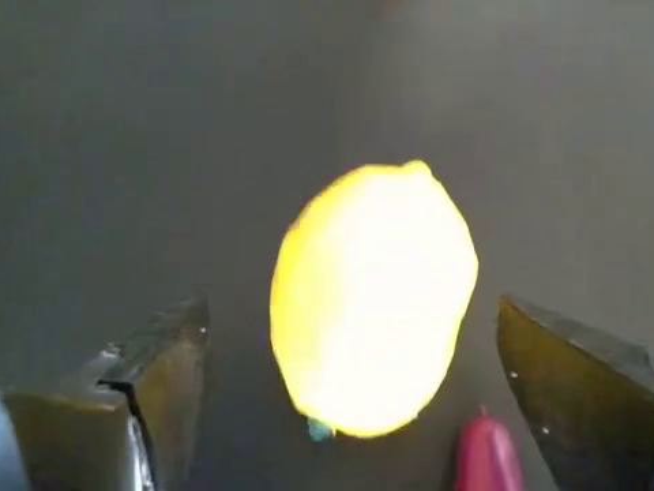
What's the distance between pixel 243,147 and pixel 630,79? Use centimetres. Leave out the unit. 15.2
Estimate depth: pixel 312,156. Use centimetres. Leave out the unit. 16.3
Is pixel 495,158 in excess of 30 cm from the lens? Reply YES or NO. NO
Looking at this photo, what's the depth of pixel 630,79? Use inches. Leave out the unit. 6.8
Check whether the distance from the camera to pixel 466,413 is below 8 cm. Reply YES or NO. NO
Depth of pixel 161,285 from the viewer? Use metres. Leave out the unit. 0.141
